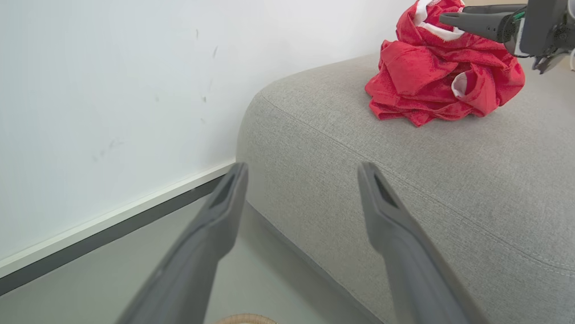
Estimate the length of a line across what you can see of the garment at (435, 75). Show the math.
True size ≈ 15.4 cm
Edge pixels: (396, 34), (471, 113)
Size in the image = √((471 - 396)² + (113 - 34)²) = 109 px
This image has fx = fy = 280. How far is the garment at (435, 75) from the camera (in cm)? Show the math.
Depth = focal length × true size / size in the image = 280 × 15.4 / 109 = 39.6 cm
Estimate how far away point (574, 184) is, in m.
0.34
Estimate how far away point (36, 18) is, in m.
0.32
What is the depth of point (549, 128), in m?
0.44
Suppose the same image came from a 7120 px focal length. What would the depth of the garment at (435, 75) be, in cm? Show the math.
Depth = focal length × true size / size in the image = 7120 × 15.4 / 109 = 1005.9 cm
